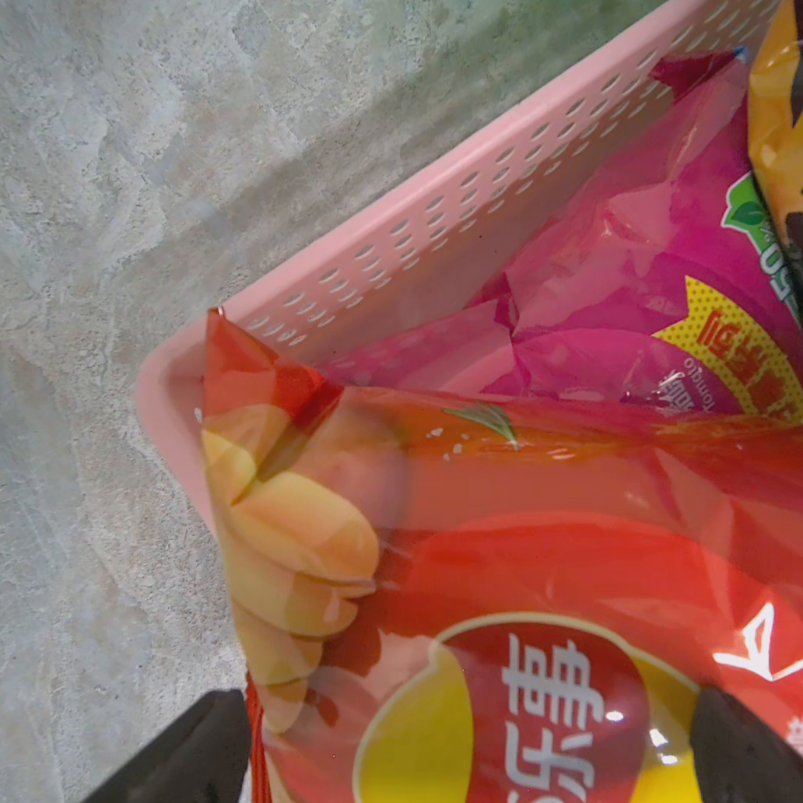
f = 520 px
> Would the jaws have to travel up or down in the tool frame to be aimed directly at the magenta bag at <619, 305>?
up
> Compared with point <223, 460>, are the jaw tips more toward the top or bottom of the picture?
bottom
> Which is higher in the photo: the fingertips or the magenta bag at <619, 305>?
the magenta bag at <619, 305>
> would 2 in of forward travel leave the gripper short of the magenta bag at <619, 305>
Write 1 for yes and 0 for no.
1
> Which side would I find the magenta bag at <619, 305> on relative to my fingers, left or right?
right
